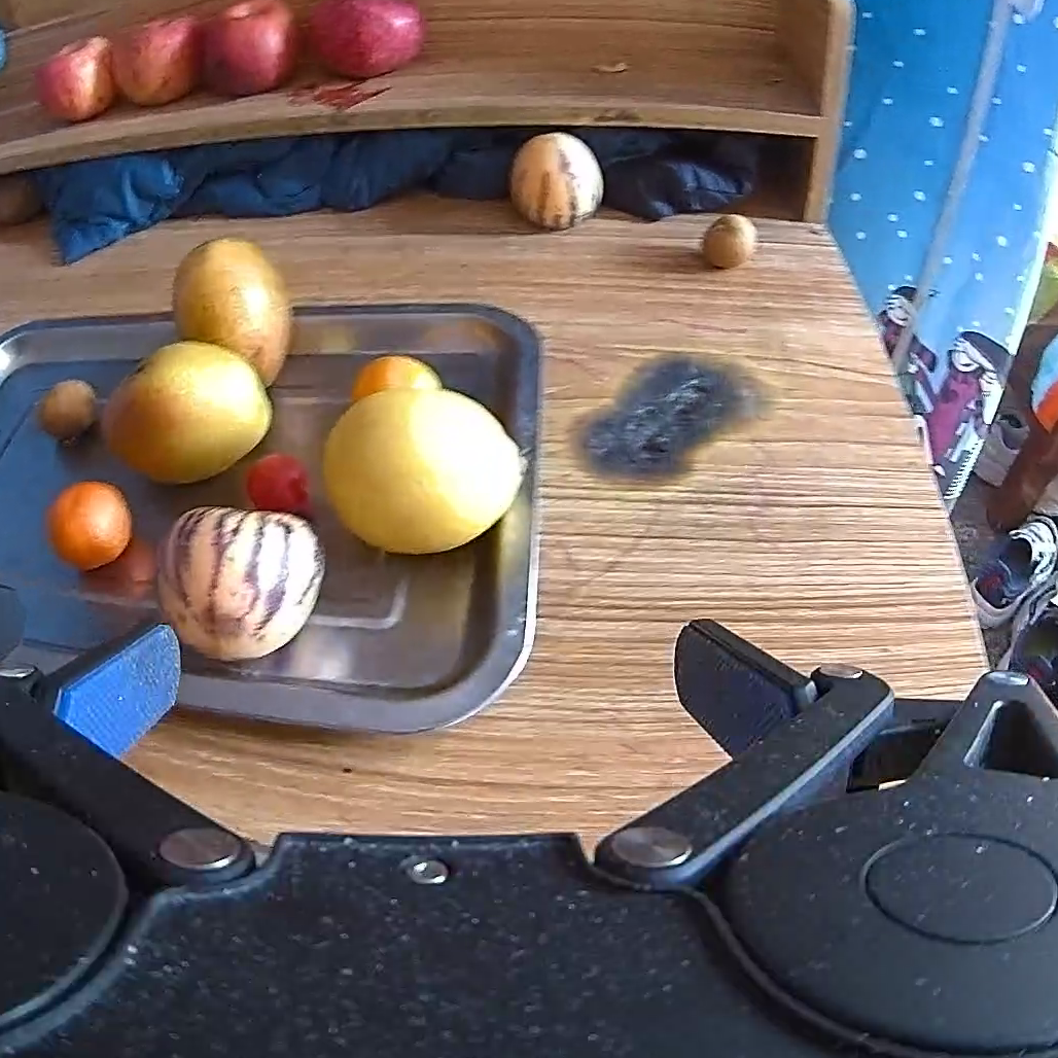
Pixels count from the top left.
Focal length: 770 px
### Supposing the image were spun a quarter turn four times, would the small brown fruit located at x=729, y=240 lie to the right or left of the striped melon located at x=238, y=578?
Right.

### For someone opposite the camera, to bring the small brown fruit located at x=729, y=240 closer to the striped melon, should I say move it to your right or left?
Right.

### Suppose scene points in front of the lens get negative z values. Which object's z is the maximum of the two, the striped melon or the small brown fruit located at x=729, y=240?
The striped melon.

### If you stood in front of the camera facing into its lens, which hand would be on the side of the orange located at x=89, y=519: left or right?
Right.

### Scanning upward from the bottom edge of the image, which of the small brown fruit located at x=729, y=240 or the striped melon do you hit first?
The striped melon.

